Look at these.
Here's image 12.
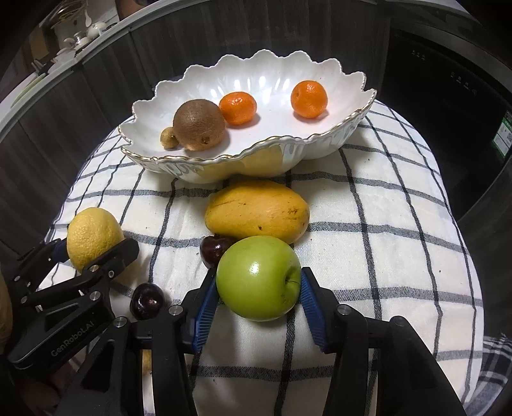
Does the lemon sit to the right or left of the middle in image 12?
Left
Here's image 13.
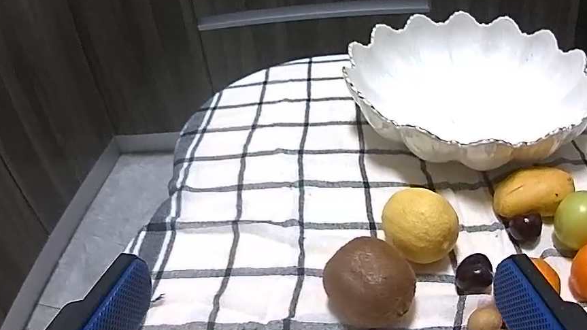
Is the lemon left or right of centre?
Right
